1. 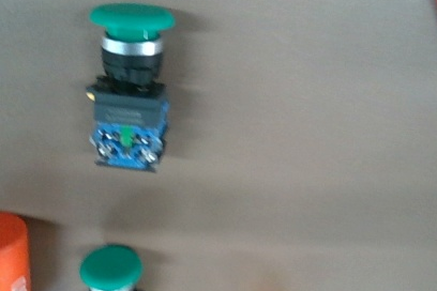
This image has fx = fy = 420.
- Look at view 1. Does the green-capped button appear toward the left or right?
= left
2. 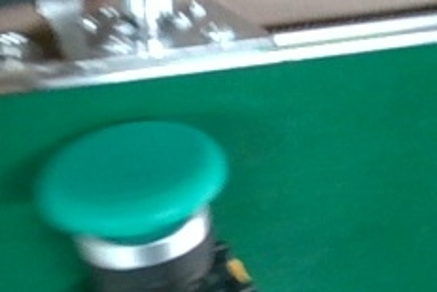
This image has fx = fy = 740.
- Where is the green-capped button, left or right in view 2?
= left
